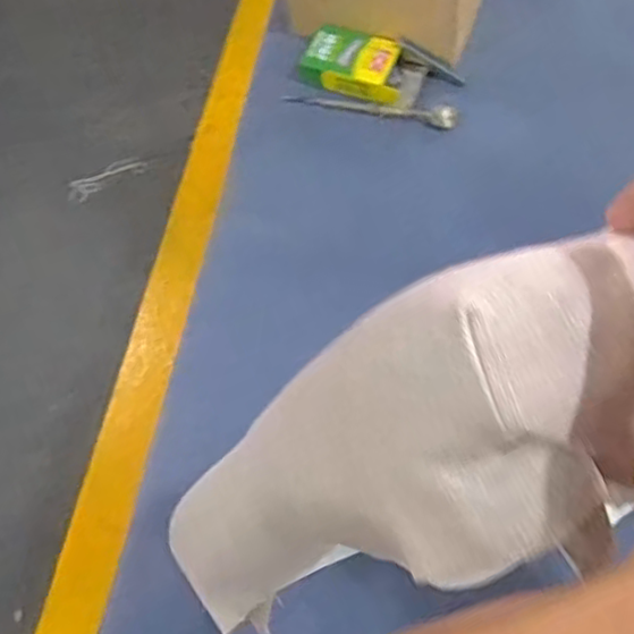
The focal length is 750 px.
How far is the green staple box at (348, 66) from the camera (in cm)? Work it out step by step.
Endpoints: (297, 66), (398, 90)
Physical size ≈ 12.6 cm
Apparent size = √((398 - 297)² + (90 - 66)²) = 104 px
Depth = focal length × physical size / apparent size = 750 × 12.6 / 104 = 90.9 cm
